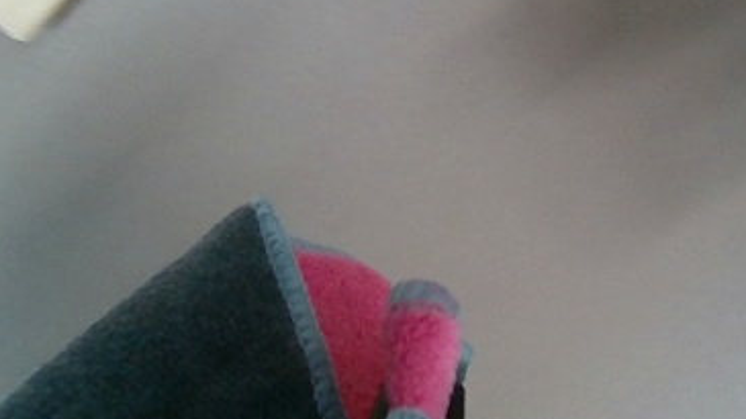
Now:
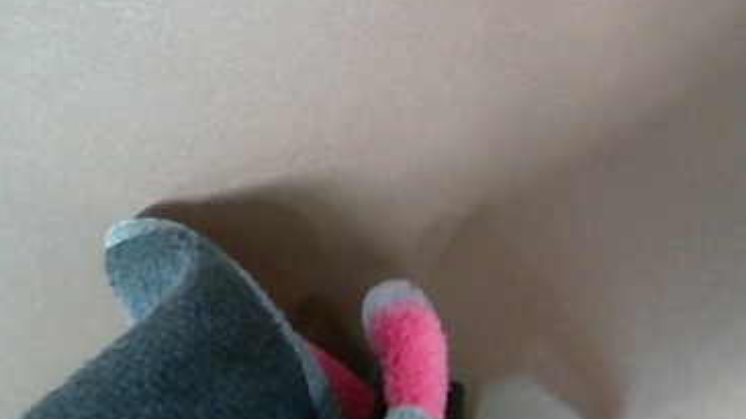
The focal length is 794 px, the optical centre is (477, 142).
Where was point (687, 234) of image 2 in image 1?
[624, 54]
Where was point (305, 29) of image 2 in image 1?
out of view
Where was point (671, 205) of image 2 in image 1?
[613, 41]
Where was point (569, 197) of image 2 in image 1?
[563, 43]
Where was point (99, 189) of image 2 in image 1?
[337, 69]
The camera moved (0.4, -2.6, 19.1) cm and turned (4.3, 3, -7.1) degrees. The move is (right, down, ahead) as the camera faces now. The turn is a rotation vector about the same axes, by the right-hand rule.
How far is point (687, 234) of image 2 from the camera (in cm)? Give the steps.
In image 1: (624, 54)
Lens distortion: small
Corrected for the turn = (624, 54) rotated by (-4.3, -3, 7.1) degrees = (587, 130)
Disparity in y = 130 − 234 = -104 px
Pixels from centre = 130 − 142 = -12 px
Depth = (focal length × move down − pixels from centre × move ahead) ÷ disparity = (794 × (-2.6) − (-12) × 19.1) ÷ (-104) = (-2064.4 − (-229.2)) ÷ (-104) = -1835.2 ÷ (-104) = 17.6 cm
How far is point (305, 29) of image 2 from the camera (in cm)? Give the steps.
In image 1: out of view, so can't triangulate
Depth ≈ 16.4 cm
